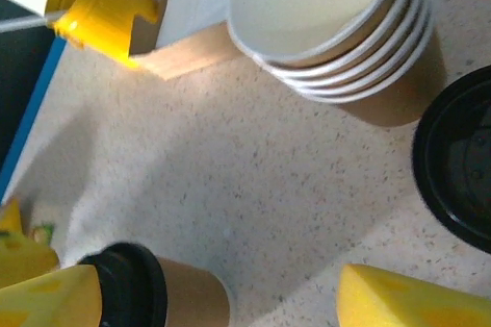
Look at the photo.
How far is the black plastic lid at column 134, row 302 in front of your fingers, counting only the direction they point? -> About 10.3 cm.
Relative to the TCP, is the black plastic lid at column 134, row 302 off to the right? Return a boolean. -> False
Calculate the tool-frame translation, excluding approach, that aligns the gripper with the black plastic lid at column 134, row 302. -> Left 4.8 cm, down 12.4 cm.
